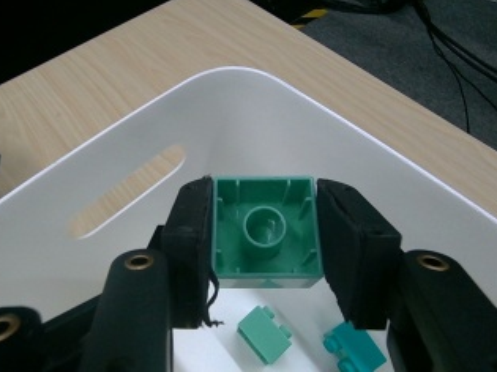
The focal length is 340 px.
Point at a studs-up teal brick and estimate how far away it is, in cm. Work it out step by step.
Location: (265, 336)
Endpoints: (246, 316), (283, 352)
Apparent size = √((283 − 246)² + (352 − 316)²) = 52 px
Real size ≈ 3.2 cm
Depth = focal length × real size ÷ apparent size = 340 × 3.2 ÷ 52 = 20.9 cm
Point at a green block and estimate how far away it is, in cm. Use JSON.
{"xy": [265, 249], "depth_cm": 9.5}
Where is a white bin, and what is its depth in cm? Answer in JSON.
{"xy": [248, 128], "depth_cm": 21.7}
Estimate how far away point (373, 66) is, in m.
1.309
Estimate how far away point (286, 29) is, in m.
0.442
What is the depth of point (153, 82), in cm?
39.3
